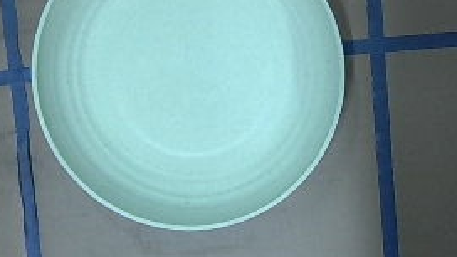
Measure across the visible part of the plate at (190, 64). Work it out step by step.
Physical size ≈ 19.9 cm
Edges: (32, 73), (343, 73)
Size in pixels = 343 - 32 = 311 px
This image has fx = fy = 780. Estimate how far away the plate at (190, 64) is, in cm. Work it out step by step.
Distance = focal length * physical size / size in pixels = 780 * 19.9 / 311 = 49.9 cm
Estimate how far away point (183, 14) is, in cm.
51.2
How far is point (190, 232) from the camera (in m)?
0.527
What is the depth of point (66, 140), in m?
0.509
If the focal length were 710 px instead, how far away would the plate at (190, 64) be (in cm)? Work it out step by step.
Distance = focal length * physical size / size in pixels = 710 * 19.9 / 311 = 45.4 cm
